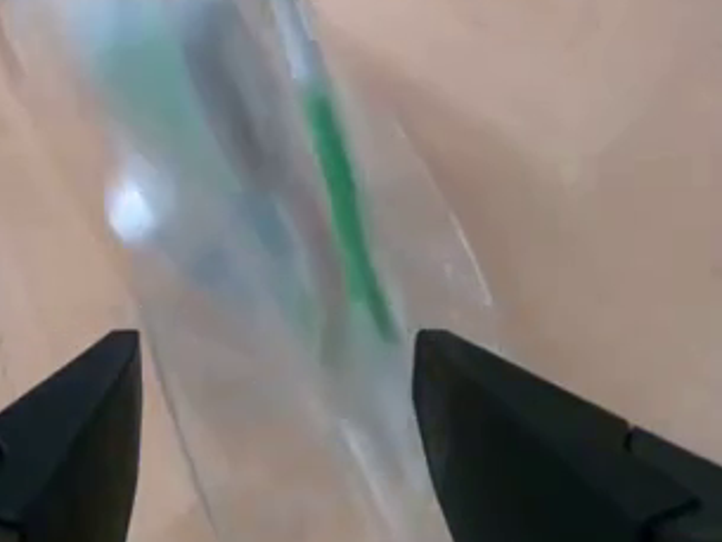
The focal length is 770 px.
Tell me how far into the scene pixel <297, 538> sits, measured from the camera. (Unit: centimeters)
23.7 centimeters.
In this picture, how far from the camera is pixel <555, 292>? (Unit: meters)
0.227 meters.
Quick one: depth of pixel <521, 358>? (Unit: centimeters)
22.5 centimeters.
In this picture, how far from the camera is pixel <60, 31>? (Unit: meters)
0.441 meters.
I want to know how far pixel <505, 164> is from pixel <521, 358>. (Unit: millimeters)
63 millimeters.
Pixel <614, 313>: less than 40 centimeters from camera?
Yes.
